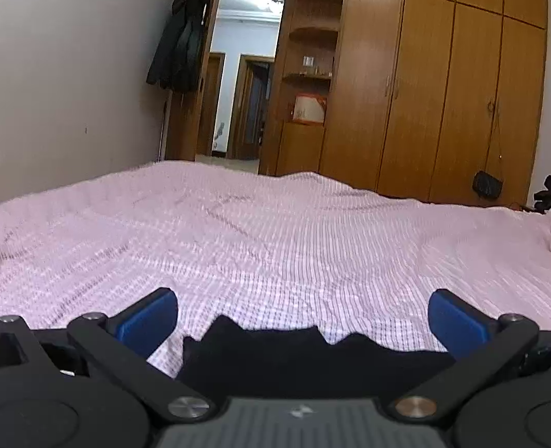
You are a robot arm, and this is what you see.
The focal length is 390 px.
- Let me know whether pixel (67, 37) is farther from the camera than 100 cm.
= Yes.
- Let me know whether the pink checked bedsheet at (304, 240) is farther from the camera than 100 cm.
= No.
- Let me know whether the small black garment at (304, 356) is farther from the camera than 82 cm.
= No.
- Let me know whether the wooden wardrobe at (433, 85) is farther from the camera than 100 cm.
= Yes.
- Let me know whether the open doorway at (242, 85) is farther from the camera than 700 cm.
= No.
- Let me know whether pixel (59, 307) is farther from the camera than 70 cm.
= No.
